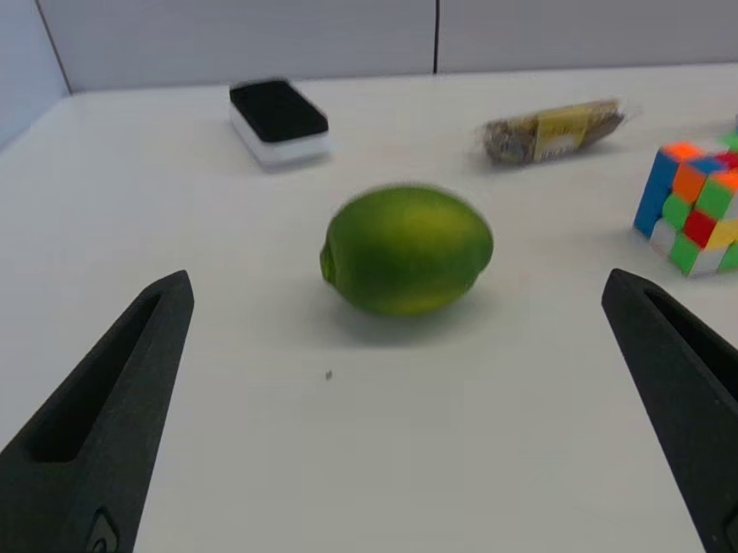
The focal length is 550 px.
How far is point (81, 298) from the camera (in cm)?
32.3
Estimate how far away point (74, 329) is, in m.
0.30
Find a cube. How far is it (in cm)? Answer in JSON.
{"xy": [723, 196], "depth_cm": 27.7}
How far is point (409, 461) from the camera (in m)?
0.23
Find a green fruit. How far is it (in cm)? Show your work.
Pixel: (407, 251)
Opposite edges: (322, 250), (491, 250)
Apparent span = 491 − 322 = 169 px
Actual span ≈ 8.5 cm
Depth = focal length × actual span / apparent span = 550 × 8.5 / 169 = 27.7 cm
